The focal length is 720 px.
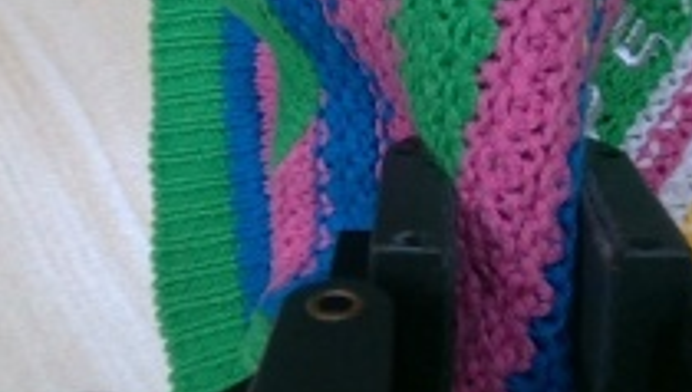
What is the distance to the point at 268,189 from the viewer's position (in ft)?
0.42

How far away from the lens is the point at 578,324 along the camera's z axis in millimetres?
82

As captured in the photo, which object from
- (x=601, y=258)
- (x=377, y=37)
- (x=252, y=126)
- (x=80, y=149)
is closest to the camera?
(x=601, y=258)

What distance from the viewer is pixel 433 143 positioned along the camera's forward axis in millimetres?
91

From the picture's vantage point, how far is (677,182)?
105 mm

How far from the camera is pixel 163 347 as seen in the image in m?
0.13

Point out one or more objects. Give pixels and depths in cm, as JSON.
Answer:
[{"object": "hat", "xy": [505, 41], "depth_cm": 8.5}]

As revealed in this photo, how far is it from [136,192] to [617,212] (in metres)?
0.10

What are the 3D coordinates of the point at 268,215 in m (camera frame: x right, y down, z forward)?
(-0.013, 0.003, 0.127)

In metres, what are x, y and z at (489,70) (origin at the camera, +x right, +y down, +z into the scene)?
(0.018, -0.015, 0.086)

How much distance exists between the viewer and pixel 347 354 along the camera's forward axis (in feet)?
0.21

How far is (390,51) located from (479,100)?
0.01 m

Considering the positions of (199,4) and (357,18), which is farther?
(199,4)

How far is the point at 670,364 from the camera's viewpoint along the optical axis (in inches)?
2.81

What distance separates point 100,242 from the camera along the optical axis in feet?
0.50

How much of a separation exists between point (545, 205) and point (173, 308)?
0.240 feet

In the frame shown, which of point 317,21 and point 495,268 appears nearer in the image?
point 495,268
